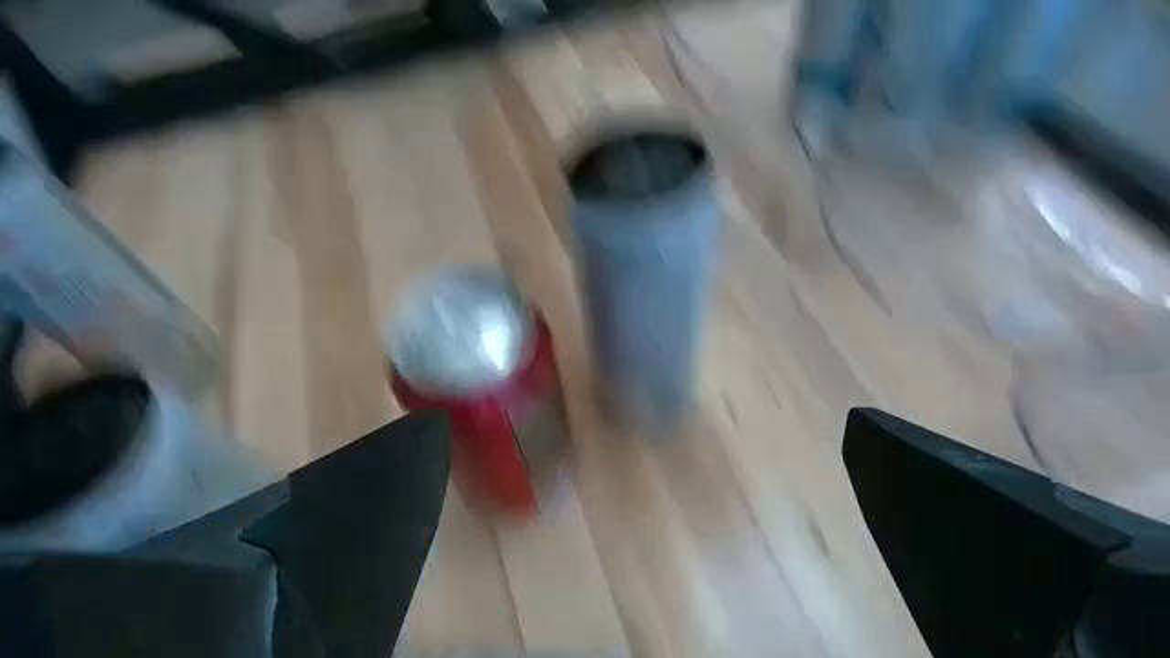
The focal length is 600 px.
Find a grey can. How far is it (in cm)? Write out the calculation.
Location: (640, 275)
Opposite edges: (584, 291), (709, 273)
Apparent span = √((709 − 584)² + (291 − 273)²) = 126 px
Actual span ≈ 5.1 cm
Depth = focal length × actual span / apparent span = 600 × 5.1 / 126 = 24.3 cm
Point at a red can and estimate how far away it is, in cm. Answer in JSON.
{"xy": [472, 384], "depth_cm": 20.9}
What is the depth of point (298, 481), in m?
0.074
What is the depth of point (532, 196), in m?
0.461
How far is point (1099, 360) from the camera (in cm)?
32.7
